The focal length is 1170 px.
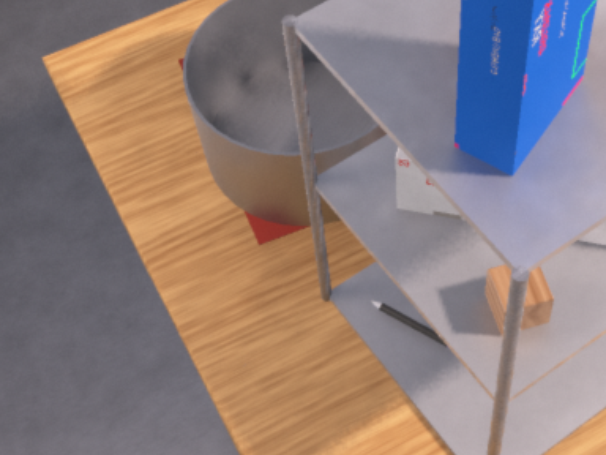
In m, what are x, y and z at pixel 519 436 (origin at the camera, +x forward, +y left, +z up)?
(0.942, -0.176, -0.170)

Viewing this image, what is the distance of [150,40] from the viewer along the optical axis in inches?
47.56

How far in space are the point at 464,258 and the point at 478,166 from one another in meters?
0.181

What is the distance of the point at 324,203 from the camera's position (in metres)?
1.042

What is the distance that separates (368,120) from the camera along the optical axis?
1126mm

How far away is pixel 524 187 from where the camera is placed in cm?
65.2

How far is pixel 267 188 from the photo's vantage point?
1028mm

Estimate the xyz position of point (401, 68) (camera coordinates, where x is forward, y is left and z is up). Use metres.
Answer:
(0.705, -0.059, 0.096)

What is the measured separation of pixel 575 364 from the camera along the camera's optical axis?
0.972 metres

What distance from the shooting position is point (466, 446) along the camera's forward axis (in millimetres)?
942

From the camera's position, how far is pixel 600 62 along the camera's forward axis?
27.38 inches

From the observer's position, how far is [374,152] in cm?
88.9

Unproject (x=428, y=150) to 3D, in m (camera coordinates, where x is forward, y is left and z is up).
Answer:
(0.671, -0.072, 0.044)
